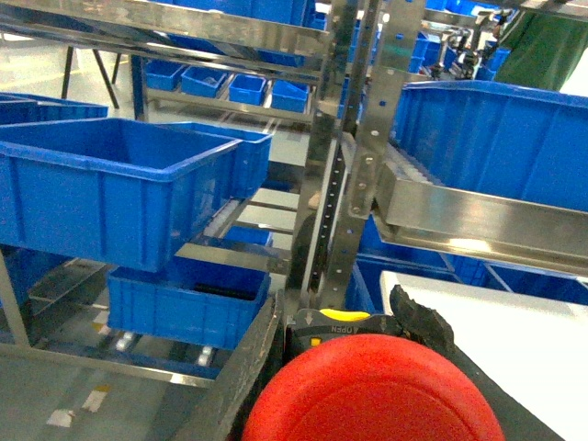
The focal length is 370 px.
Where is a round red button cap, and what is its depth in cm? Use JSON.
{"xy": [372, 390], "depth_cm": 6.0}
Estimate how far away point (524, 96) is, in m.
0.489
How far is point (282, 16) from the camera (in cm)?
88.3
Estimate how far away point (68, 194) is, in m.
0.554
